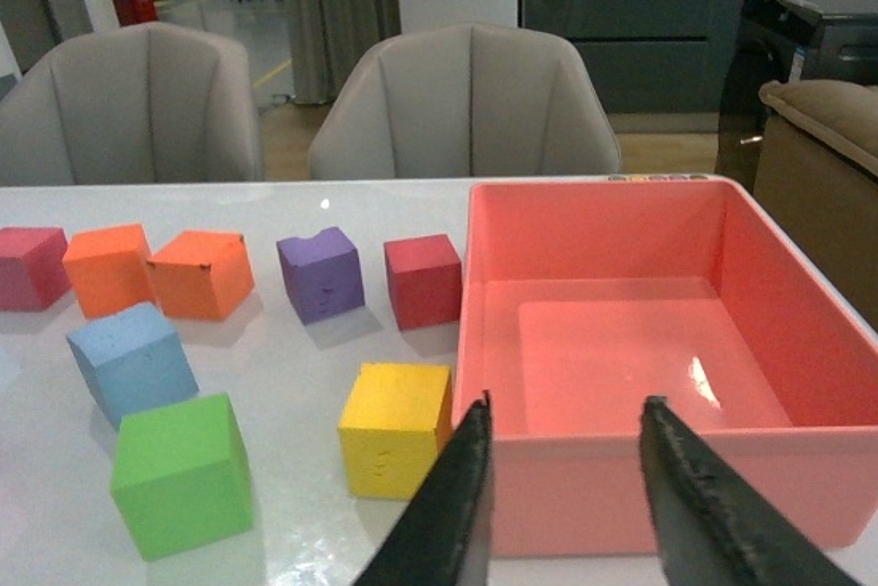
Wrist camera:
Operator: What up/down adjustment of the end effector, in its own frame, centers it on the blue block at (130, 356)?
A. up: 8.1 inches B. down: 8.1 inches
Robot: B.
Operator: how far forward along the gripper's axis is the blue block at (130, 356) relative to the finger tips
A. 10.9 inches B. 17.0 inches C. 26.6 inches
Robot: A.
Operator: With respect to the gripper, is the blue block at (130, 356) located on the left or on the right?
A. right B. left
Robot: B.
